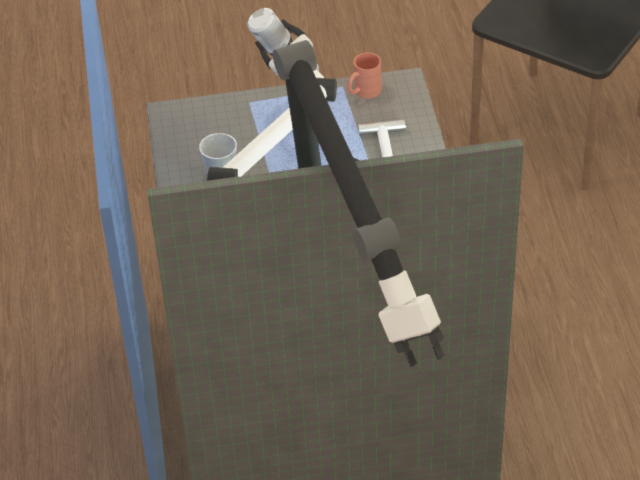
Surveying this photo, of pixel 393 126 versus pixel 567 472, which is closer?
pixel 393 126

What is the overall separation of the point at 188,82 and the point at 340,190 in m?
2.430

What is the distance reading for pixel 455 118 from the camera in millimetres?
5213

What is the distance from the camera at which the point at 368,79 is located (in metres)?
4.023

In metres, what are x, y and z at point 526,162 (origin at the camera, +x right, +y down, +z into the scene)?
(0.628, -0.236, 5.062)

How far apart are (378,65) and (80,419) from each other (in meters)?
1.261

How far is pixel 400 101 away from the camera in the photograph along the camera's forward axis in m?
4.054

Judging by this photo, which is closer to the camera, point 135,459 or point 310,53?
point 310,53

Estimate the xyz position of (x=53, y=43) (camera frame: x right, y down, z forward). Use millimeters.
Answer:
(-887, -654, 5544)

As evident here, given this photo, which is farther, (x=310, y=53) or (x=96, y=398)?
(x=96, y=398)

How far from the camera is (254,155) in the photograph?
3506 millimetres

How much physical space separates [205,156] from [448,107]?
1596 mm

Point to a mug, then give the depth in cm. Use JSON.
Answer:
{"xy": [366, 76], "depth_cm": 401.6}

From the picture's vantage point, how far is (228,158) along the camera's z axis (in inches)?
150.48

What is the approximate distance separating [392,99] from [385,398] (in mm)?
829

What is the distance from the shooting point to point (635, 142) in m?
5.107

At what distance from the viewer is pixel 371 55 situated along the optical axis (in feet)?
13.281

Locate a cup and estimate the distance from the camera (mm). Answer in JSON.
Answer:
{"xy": [217, 150], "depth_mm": 3895}

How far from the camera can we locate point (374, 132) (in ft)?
12.991
